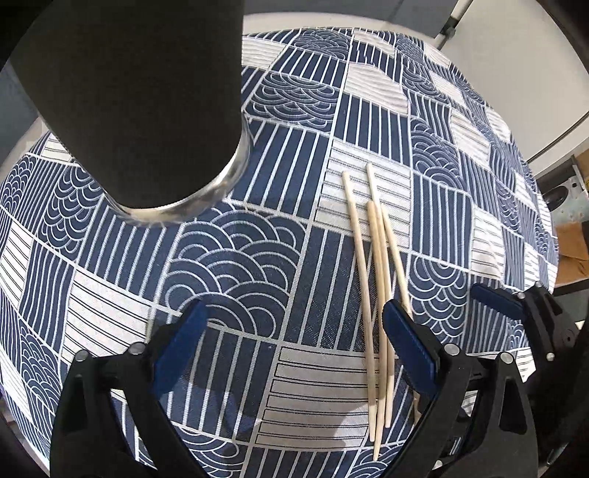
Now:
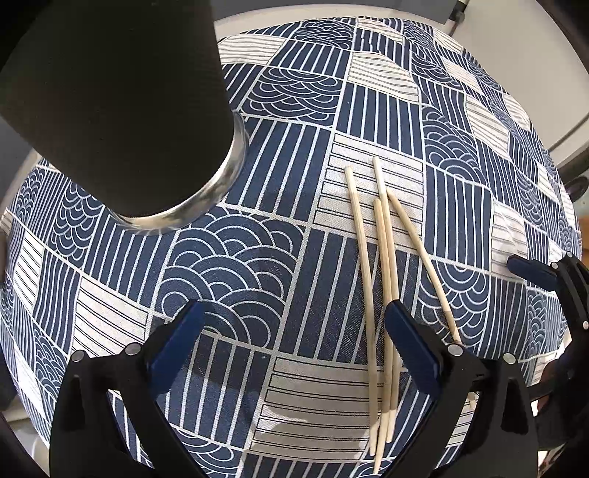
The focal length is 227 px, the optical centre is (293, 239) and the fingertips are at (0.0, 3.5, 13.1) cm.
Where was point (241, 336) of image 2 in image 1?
[247, 327]
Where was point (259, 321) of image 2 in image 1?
[265, 312]
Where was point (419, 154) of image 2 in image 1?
[407, 162]
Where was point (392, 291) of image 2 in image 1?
[385, 285]
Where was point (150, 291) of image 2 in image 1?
[154, 284]
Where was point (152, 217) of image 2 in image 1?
[156, 209]
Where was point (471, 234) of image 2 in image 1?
[452, 235]
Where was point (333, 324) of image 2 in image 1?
[333, 314]
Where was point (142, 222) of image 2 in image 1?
[145, 214]
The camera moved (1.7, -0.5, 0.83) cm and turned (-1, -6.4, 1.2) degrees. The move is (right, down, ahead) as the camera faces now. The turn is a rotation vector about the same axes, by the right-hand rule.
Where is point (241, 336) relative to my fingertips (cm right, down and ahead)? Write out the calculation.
In image 1: (247, 327)
Lens distortion: small
Corrected for the turn = (247, 327) rotated by (1, 6.4, -1.2) degrees = (275, 322)
Disparity in x = 275 - 241 = 34 px
Pixels from centre = 275 - 293 = -18 px
Depth = (focal length * move right - pixels from centre * move ahead) / disparity = (227 * 1.7 - (-18) * 0.83) / 34 = (385.9 - (-14.94)) / 34 = 400.84 / 34 = 11.8 cm
Right of the camera ~ -3.0 cm
Down from the camera ~ 5.5 cm
Offset = (right, down, depth) - fingertips = (-3.0, 5.5, 11.8) - (0.0, 3.5, 13.1) = (-3.0, 2.0, -1.3) cm
Would closing now pinch that exact spot? maybe
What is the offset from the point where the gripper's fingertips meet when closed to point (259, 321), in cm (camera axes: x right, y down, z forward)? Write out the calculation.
In image 1: (265, 312)
Lens distortion: small
Corrected for the turn = (265, 312) rotated by (1, 6.4, -1.2) degrees = (292, 307)
Disparity in x = 292 - 259 = 33 px
Pixels from centre = 292 - 293 = -1 px
Depth = (focal length * move right - pixels from centre * move ahead) / disparity = (227 * 1.7 - (-1) * 0.83) / 33 = (385.9 - (-0.83)) / 33 = 386.73 / 33 = 11.7 cm
Right of the camera ~ -1.9 cm
Down from the camera ~ 4.4 cm
Offset = (right, down, depth) - fingertips = (-1.9, 4.4, 11.7) - (0.0, 3.5, 13.1) = (-1.9, 0.9, -1.4) cm
Would closing now pinch that exact spot? yes
